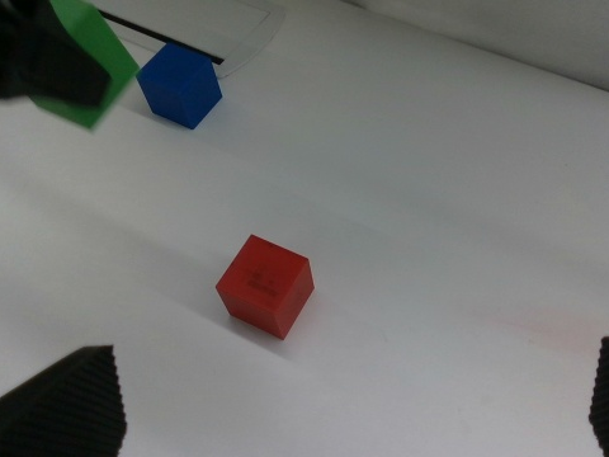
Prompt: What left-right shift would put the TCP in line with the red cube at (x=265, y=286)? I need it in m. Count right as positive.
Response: -0.060

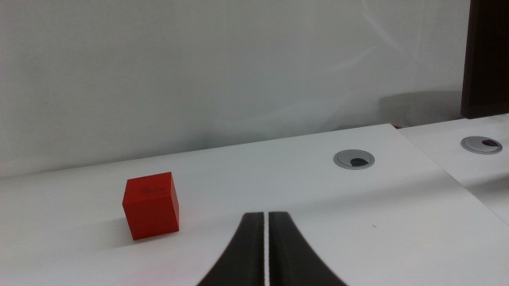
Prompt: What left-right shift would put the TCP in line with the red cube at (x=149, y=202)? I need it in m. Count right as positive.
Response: -0.119

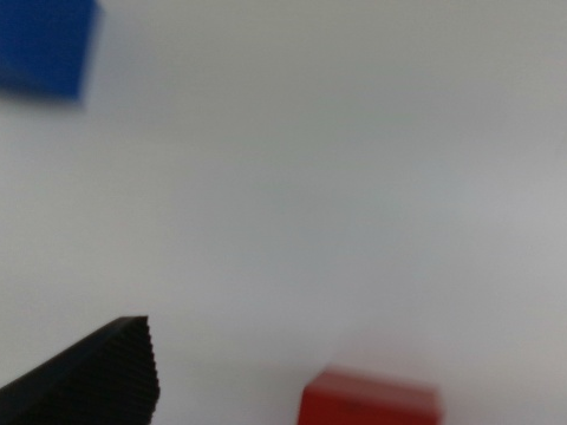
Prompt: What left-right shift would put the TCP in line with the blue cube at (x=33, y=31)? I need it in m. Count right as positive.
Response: -0.146

